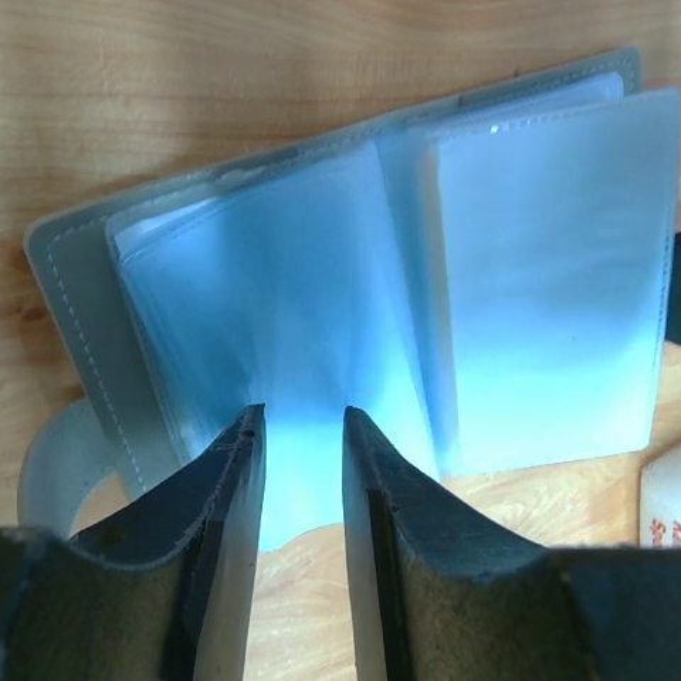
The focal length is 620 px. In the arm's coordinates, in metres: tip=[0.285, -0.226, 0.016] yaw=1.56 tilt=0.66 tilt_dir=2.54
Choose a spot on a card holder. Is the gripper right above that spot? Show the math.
Card holder: pixel (256, 283)
Going straight down, the gripper lands at: (300, 418)
Offset right in the picture ≈ -0.011 m
Offset up in the picture ≈ 0.035 m
Picture right, in the arm's axes = (cos(yaw), sin(yaw)) = (cos(1.56), sin(1.56)) = (0.011, 1.000)
Picture up, in the arm's axes = (-sin(yaw), cos(yaw)) = (-1.000, 0.011)
Move = offset right × picture right + offset up × picture up = -0.011 × (0.011, 1.000) + 0.035 × (-1.000, 0.011) = (-0.035, -0.011) m
Target = tip + move = (0.285, -0.226) + (-0.035, -0.011) = (0.250, -0.237) m
Distance to move = √((-0.035)² + (-0.011)²) = 0.037 m
Lined up (within 0.02 m)? 0.037 ≥ 0.02, so no
